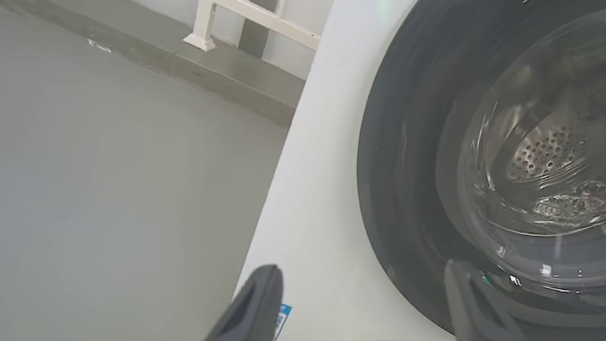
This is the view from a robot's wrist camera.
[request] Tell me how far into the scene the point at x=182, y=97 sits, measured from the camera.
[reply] about 1.055 metres
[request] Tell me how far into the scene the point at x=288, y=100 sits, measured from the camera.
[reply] about 0.976 metres
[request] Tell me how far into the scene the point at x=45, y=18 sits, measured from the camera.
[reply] about 1.133 metres
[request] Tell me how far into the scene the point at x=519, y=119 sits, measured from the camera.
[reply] about 0.389 metres
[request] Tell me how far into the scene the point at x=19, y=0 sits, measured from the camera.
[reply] about 1.095 metres
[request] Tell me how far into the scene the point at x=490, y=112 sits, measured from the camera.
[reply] about 0.371 metres
